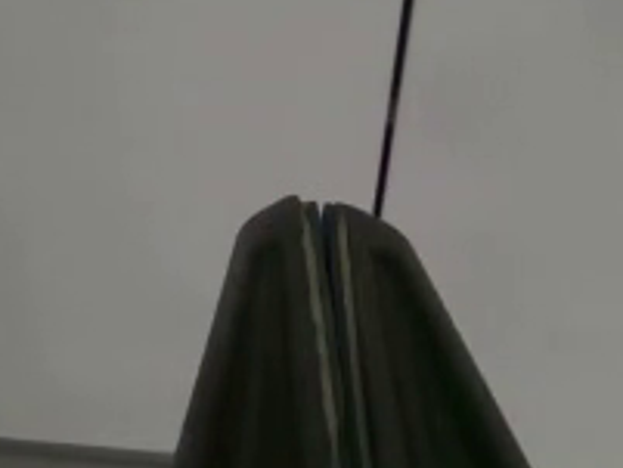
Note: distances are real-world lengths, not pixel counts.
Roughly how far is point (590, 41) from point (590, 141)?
0.056m

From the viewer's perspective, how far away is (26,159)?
483mm

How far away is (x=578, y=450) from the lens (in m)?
0.665

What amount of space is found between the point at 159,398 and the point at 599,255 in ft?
0.922

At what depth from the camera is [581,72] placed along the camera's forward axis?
0.437 meters

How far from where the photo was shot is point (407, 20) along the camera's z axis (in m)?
0.422

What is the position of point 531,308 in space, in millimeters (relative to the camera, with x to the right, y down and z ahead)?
(118, 41, 556)

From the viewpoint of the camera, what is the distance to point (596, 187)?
0.487 m

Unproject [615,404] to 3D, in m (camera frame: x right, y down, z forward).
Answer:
(0.182, 0.103, 0.623)

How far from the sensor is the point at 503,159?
1.560 ft

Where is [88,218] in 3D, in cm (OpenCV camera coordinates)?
(-11.3, -0.7, 51.2)

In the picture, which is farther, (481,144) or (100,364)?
(100,364)

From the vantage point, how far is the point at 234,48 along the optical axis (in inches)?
17.00

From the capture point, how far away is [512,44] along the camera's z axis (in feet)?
1.401

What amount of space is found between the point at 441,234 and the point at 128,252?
162 mm

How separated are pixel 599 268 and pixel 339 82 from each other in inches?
7.07

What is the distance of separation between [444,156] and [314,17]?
0.320ft

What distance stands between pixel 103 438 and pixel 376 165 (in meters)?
0.307

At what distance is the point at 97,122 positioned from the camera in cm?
46.5
